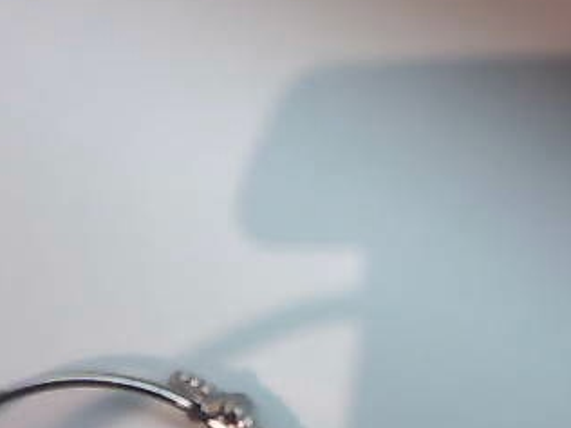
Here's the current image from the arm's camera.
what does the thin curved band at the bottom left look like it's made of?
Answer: it looks like shiny silver-coloured metal.
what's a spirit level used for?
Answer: it's used to check whether a surface is perfectly horizontal or vertical.
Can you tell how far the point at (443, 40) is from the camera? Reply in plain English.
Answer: Roughly 11.7 centimeters from the viewpoint.
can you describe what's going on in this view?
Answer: a thin, curved piece of jewelry with a sparkly cluster at its end pokes into the bottom left corner, over a pale surface. a big bluish-grey shadow with a blocky outline covers much of the right side. nothing else is clearly in view.
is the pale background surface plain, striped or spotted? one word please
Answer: plain
